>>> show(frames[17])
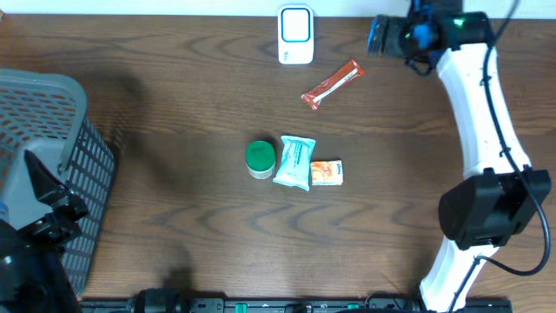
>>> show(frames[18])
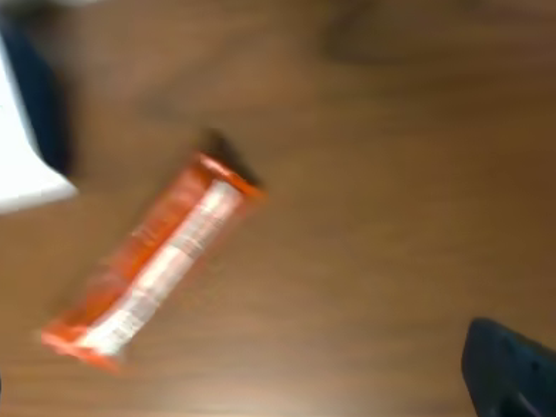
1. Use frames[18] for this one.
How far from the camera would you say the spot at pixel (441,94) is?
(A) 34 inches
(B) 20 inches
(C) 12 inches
(C)
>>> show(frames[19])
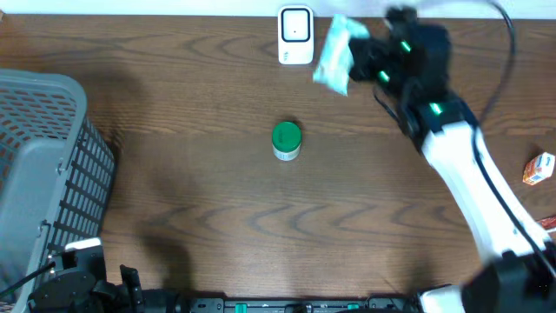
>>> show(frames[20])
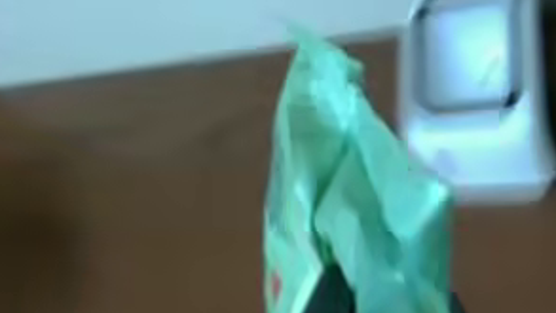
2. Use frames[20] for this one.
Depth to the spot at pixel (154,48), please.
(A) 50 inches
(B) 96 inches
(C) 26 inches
(C)
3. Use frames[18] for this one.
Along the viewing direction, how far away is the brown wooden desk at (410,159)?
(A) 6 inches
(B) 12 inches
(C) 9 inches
(B)
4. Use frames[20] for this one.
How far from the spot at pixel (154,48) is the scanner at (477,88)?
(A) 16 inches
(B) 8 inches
(A)
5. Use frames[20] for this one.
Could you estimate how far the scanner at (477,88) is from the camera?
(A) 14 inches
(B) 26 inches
(A)
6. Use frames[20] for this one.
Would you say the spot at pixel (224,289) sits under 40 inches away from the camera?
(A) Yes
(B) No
(A)
